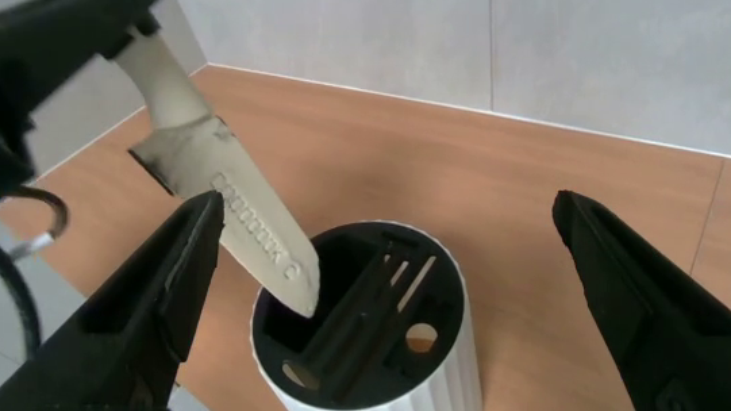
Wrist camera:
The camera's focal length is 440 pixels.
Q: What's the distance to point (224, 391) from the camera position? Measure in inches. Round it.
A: 20 in.
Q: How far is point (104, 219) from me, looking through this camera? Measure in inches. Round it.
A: 32 in.
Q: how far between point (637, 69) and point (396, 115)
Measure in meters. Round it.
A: 0.38 m.
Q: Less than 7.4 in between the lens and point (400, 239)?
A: No.
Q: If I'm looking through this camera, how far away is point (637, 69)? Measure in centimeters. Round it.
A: 56 cm.
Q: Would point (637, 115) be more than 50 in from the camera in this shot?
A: No.
